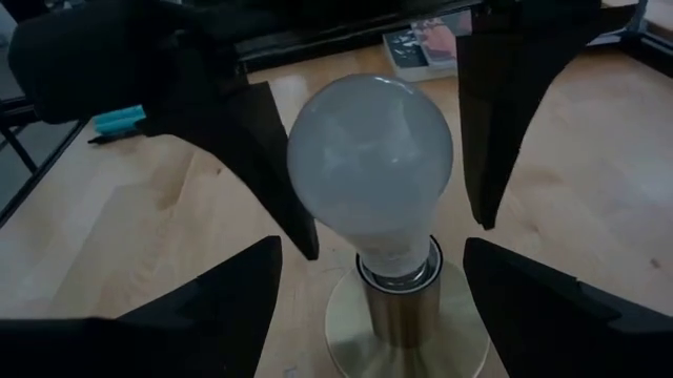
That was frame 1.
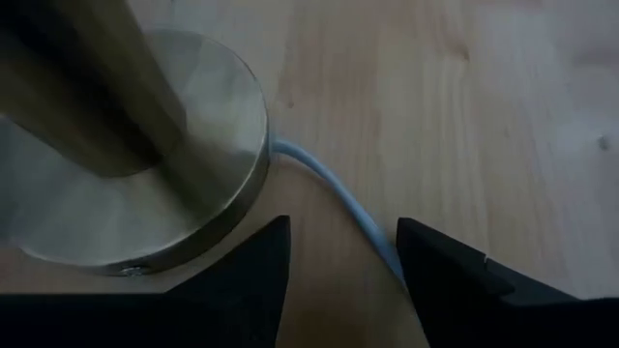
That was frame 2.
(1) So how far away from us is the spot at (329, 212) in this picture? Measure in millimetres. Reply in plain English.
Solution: 117 mm, roughly.
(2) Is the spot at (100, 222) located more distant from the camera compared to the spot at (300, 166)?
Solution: no
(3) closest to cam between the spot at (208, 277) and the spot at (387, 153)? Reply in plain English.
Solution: Going with the spot at (208, 277).
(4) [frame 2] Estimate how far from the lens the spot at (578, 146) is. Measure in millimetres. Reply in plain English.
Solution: I'd estimate 130 mm.
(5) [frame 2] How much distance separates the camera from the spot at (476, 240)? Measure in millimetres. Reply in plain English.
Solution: About 113 mm from the camera.
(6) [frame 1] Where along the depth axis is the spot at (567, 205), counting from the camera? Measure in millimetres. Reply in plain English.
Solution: Roughly 258 mm.
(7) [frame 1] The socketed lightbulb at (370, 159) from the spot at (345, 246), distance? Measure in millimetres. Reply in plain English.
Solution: I get 170 mm.
